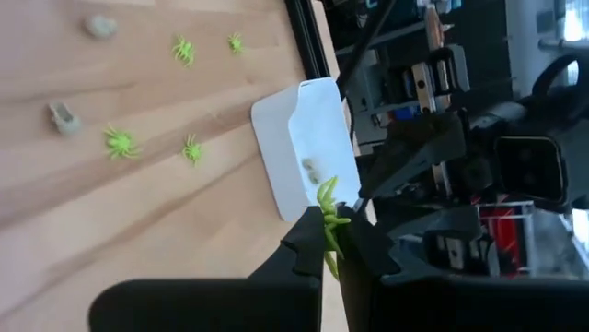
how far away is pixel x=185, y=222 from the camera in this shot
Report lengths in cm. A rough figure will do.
29cm
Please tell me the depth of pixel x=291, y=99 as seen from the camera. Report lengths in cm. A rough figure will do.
36cm
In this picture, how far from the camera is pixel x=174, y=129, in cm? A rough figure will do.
29cm
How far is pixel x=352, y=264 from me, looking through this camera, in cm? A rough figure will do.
7cm
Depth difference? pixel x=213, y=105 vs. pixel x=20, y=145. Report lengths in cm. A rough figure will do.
15cm
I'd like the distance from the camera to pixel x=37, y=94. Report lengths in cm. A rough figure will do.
20cm
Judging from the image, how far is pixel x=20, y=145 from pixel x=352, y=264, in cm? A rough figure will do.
23cm
